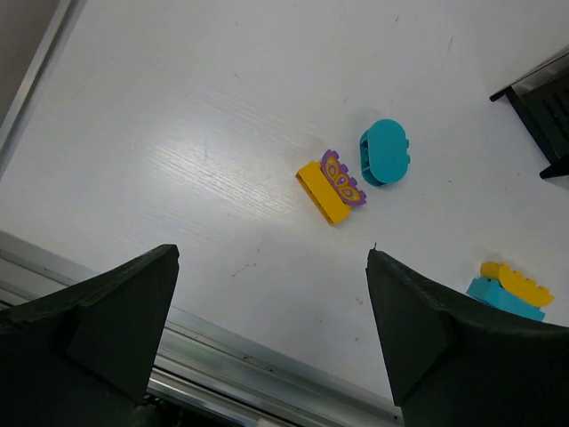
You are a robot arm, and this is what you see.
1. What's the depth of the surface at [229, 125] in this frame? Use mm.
364 millimetres, roughly.
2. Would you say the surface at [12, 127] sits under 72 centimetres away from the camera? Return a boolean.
true
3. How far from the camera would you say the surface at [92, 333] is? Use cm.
8.5 centimetres from the camera.
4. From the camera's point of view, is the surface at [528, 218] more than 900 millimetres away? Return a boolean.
false
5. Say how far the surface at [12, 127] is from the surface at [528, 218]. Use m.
About 0.558 metres apart.
